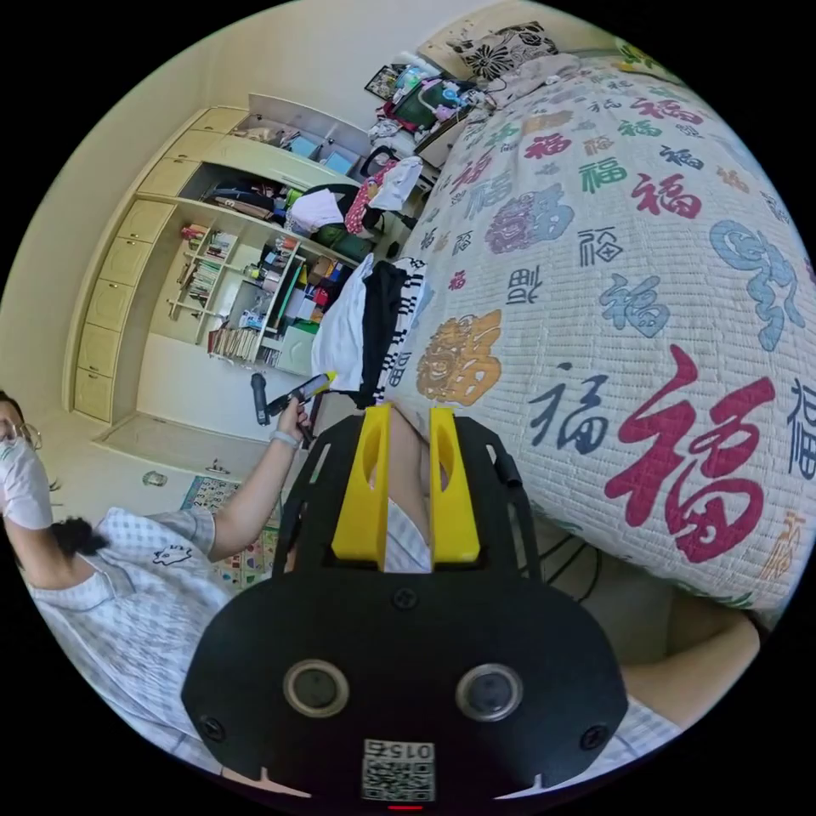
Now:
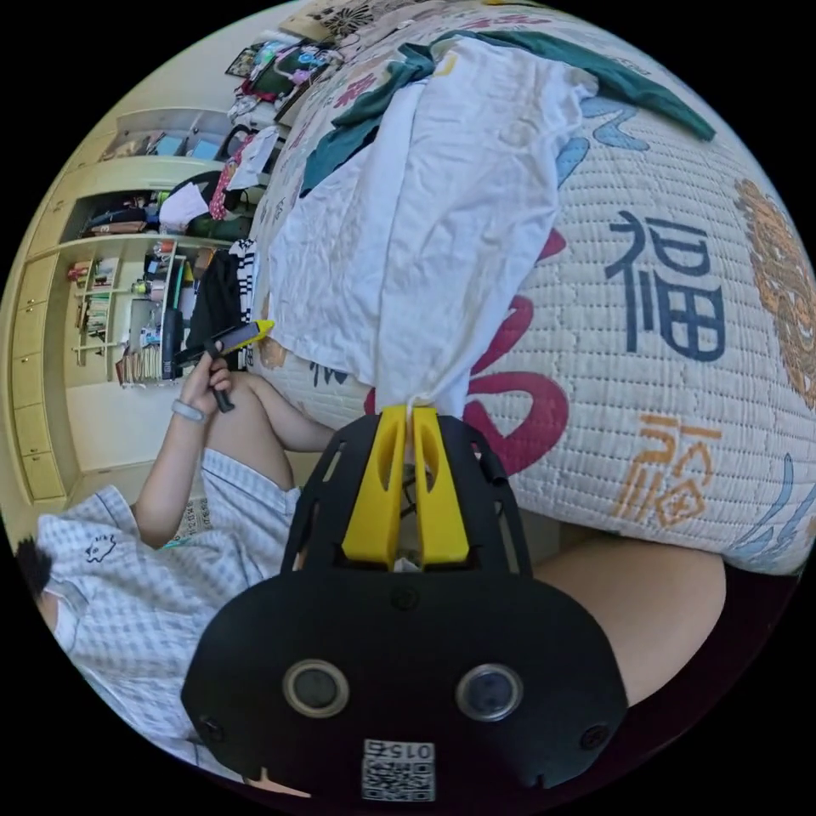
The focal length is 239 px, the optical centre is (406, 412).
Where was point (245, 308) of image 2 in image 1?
[401, 329]
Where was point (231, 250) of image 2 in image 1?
[399, 265]
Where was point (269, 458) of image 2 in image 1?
[414, 502]
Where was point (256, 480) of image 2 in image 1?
[402, 525]
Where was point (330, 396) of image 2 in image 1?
[558, 465]
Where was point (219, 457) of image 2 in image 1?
hidden
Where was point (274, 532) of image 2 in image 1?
hidden
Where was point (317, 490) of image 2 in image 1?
on the gripper
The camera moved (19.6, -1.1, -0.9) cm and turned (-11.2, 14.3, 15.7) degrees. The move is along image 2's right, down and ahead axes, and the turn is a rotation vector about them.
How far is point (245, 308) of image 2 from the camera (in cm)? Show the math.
Match in image 1: (401, 329)
Lens distortion: too large to triangulate
Depth: about 48.9 cm
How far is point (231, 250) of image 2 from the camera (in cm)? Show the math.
Match in image 1: (399, 265)
Lens distortion: too large to triangulate
Depth: about 43.0 cm
